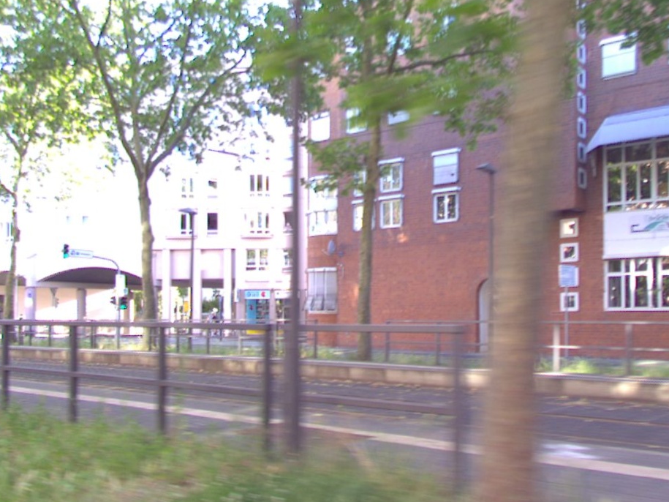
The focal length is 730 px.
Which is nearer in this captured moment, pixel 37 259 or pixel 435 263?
pixel 435 263

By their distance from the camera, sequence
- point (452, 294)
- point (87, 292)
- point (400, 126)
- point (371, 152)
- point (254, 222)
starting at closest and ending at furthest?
point (400, 126) < point (371, 152) < point (452, 294) < point (254, 222) < point (87, 292)

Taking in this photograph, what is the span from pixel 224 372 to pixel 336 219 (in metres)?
21.3

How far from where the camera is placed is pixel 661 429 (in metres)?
8.53

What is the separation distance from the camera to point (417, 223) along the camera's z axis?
116 feet

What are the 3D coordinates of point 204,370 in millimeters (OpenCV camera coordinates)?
(-3384, 3045, 19075)

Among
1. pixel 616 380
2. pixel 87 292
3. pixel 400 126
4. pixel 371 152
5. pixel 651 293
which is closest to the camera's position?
pixel 400 126

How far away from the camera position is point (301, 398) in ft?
40.6

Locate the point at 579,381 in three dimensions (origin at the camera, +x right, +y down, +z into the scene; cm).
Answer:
(425, 220, 1235)

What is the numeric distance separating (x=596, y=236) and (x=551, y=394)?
59.7ft

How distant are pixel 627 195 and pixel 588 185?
163cm

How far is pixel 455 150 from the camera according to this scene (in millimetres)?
33948

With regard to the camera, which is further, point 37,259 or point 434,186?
point 37,259

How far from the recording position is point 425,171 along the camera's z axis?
35.2 metres

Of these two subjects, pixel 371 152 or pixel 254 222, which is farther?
pixel 254 222

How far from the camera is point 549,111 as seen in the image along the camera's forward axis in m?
3.45

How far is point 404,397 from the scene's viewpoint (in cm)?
1250

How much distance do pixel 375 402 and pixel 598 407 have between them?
3.52 m

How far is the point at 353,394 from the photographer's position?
13.3 m

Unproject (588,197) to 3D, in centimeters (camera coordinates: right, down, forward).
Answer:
(1044, -214, 2960)

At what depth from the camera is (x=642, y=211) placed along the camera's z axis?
92.3ft

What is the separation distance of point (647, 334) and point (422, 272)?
10.9m

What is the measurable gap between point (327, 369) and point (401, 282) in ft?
64.7
